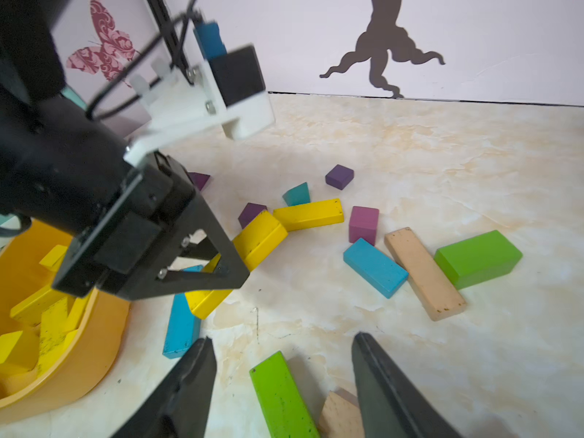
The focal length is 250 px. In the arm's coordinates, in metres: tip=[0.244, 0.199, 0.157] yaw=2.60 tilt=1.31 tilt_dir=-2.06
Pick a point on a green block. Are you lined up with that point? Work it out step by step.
Green block: pixel (279, 398)
Where the gripper would land if it went straight down: (320, 423)
Error right in the image ≈ -0.027 m
Error up in the image ≈ 0.012 m
Image right, in the arm's axes = (cos(yaw), sin(yaw)) = (cos(2.60), sin(2.60)) = (-0.857, 0.516)
Image up, in the arm's axes = (-sin(yaw), cos(yaw)) = (-0.516, -0.857)
Move = error right × image right + error up × image up = -0.027 × (-0.857, 0.516) + 0.012 × (-0.516, -0.857) = (0.017, -0.024) m
New position = tip + move = (0.244, 0.199) + (0.017, -0.024) = (0.261, 0.175) m
Distance to move = √(0.017² + (-0.024)²) = 0.029 m
Lined up (within 0.02 m)? 0.029 ≥ 0.02, so no
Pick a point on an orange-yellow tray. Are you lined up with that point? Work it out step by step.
Orange-yellow tray: pixel (67, 376)
Where the gripper would land if it went straight down: (320, 423)
Error right in the image ≈ -0.203 m
Error up in the image ≈ 0.027 m
Image right, in the arm's axes = (cos(yaw), sin(yaw)) = (cos(2.60), sin(2.60)) = (-0.857, 0.516)
Image up, in the arm's axes = (-sin(yaw), cos(yaw)) = (-0.516, -0.857)
Move = error right × image right + error up × image up = -0.203 × (-0.857, 0.516) + 0.027 × (-0.516, -0.857) = (0.160, -0.128) m
New position = tip + move = (0.244, 0.199) + (0.160, -0.128) = (0.404, 0.071) m
Distance to move = √(0.160² + (-0.128)²) = 0.205 m
Lined up (within 0.02 m)? 0.205 ≥ 0.02, so no
